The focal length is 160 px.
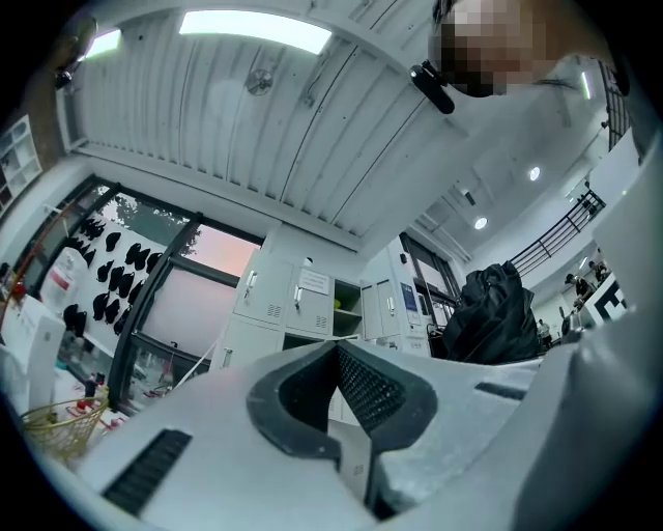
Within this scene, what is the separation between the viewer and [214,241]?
65.94 inches

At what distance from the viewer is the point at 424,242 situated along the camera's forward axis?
4.445 m

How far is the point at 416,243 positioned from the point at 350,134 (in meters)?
4.109

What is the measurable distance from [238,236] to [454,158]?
8.633ft

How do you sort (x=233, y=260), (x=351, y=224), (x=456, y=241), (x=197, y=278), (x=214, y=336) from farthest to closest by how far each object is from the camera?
(x=456, y=241) > (x=351, y=224) > (x=233, y=260) > (x=197, y=278) > (x=214, y=336)

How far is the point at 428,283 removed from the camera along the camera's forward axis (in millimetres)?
3303

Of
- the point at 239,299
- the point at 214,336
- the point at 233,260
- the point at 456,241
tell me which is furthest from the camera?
the point at 456,241

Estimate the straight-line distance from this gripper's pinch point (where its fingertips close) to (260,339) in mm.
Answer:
791

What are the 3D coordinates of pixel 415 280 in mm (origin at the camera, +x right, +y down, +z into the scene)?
(1789, 352, 3079)

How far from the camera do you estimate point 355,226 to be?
7.067 feet

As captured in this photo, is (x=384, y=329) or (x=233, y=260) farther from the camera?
(x=233, y=260)

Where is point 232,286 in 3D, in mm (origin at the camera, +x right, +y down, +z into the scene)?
(-1040, 239, 1467)

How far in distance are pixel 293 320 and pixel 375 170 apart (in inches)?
65.60

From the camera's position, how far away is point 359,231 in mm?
2218

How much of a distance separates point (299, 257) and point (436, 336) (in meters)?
2.178

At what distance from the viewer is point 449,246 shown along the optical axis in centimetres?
475.2

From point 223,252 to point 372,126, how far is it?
83.16 inches

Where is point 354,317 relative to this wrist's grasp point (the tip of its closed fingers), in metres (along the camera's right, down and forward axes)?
(0.171, 0.368, 1.065)

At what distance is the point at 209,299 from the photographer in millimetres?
1297

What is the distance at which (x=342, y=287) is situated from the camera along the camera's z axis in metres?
1.249

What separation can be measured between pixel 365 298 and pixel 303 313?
52.7 centimetres

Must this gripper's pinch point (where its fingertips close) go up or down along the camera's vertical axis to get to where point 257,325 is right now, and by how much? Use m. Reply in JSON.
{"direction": "down", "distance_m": 0.271}

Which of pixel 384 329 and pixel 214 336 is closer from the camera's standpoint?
pixel 384 329

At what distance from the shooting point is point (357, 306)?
124.4cm

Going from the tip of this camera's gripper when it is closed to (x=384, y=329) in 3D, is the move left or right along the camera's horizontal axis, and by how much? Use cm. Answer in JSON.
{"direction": "right", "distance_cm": 34.3}

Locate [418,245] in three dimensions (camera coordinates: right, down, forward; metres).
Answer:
(2.659, -0.580, 4.447)
